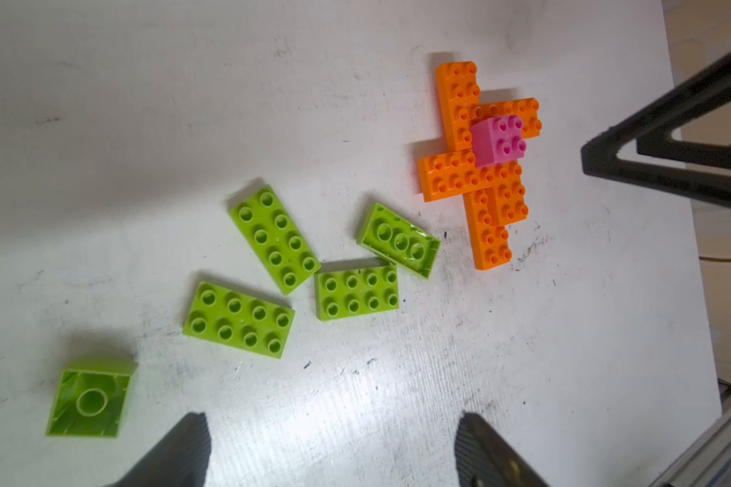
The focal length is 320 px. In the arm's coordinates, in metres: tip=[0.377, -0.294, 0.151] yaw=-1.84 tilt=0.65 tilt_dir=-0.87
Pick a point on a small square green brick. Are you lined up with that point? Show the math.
Small square green brick: at (91, 399)
Spot straight below the gripper: (258, 342)
Gap right in the picture: about -0.085 m
Gap up in the picture: about -0.018 m
Picture right, in the arm's axes = (cos(yaw), sin(yaw)) = (cos(-1.84), sin(-1.84)) = (-0.266, -0.964)
Picture up, in the arm's axes = (-sin(yaw), cos(yaw)) = (0.964, -0.266)
Move = gap right * picture right + gap up * picture up = -0.085 * (-0.266, -0.964) + (-0.018) * (0.964, -0.266) = (0.005, 0.087) m
New position = tip + move = (0.377, -0.294) + (0.005, 0.087) = (0.382, -0.207) m
Length of the move = sqrt(0.005^2 + 0.087^2) = 0.087 m
Lined up (within 0.02 m)? 0.087 >= 0.02, so no
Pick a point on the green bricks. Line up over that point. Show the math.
Green bricks: at (240, 320)
Spot straight below the gripper: (258, 342)
Gap right in the picture: about -0.010 m
Gap up in the picture: about 0.014 m
Picture right, in the arm's axes = (cos(yaw), sin(yaw)) = (cos(-1.84), sin(-1.84)) = (-0.266, -0.964)
Picture up, in the arm's axes = (-sin(yaw), cos(yaw)) = (0.964, -0.266)
Move = gap right * picture right + gap up * picture up = -0.010 * (-0.266, -0.964) + 0.014 * (0.964, -0.266) = (0.016, 0.006) m
New position = tip + move = (0.377, -0.294) + (0.016, 0.006) = (0.393, -0.288) m
Length of the move = sqrt(0.016^2 + 0.006^2) = 0.017 m
Lined up before moving (within 0.02 m)? 0.017 < 0.02, so yes
